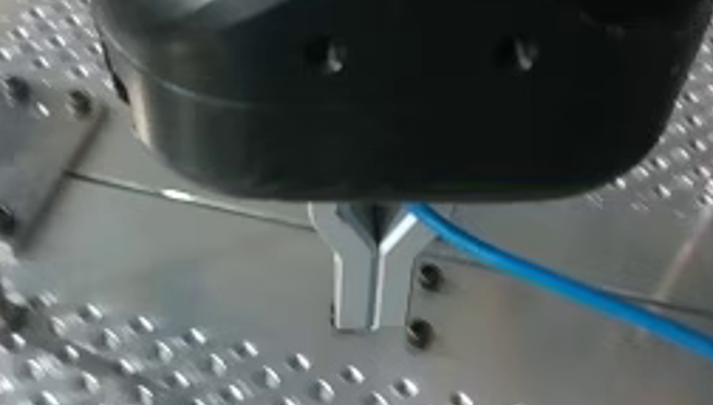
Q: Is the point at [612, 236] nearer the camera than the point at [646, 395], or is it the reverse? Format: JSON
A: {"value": "point at [646, 395]"}
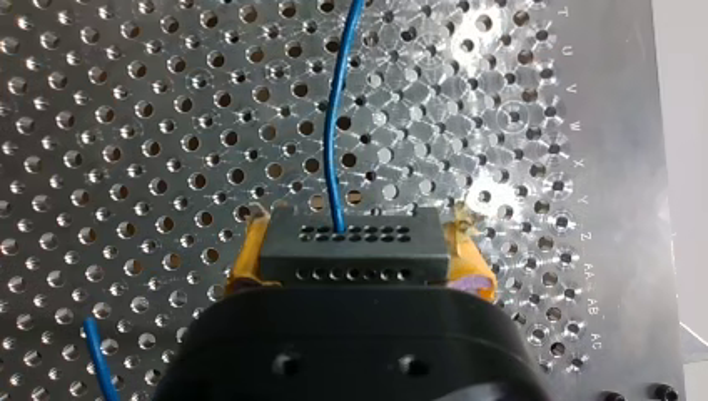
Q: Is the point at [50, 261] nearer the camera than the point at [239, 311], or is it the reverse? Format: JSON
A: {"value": "point at [239, 311]"}
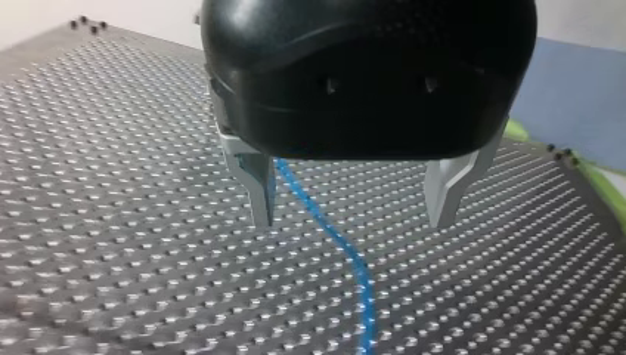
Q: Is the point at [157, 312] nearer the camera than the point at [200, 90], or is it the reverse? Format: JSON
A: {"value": "point at [157, 312]"}
